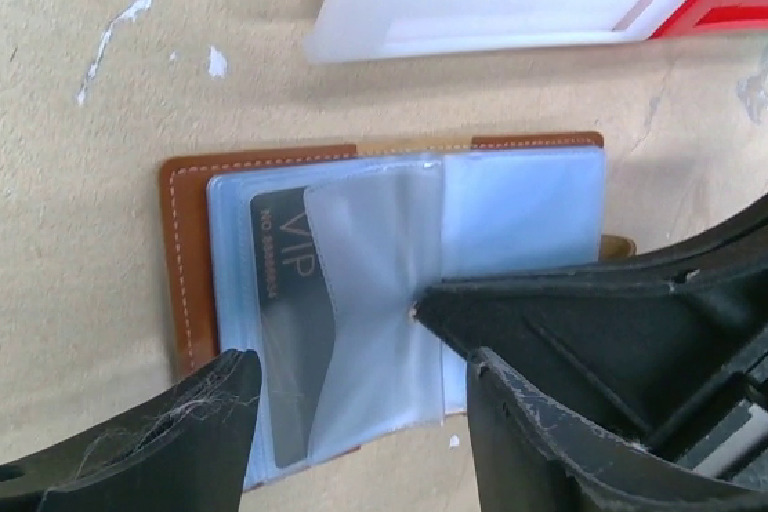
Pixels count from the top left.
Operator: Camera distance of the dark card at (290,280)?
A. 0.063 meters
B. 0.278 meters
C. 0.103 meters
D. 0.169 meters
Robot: D.
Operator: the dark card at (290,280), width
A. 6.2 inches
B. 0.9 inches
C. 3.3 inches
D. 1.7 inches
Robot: B.
